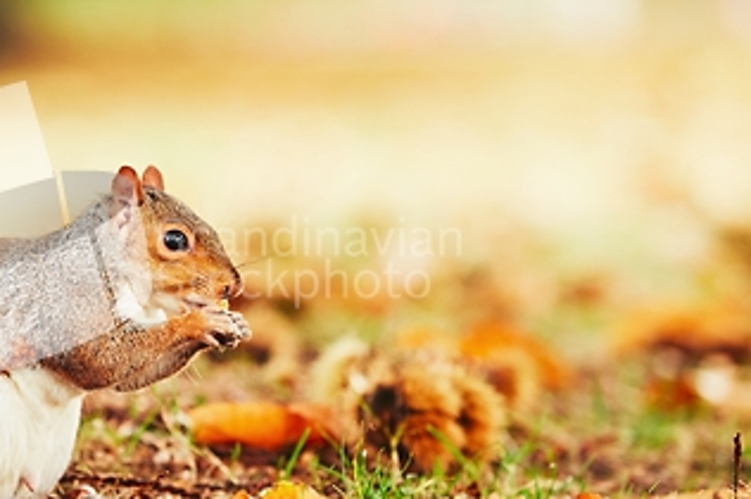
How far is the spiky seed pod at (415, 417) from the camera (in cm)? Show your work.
Endpoints: (419, 360), (419, 471)
True size ≈ 5.9 cm
Size in the image = 471 - 360 = 111 px
Focal length ≈ 6210 px
Distance = focal length × true size / size in the image = 6210 × 5.9 / 111 = 330.1 cm
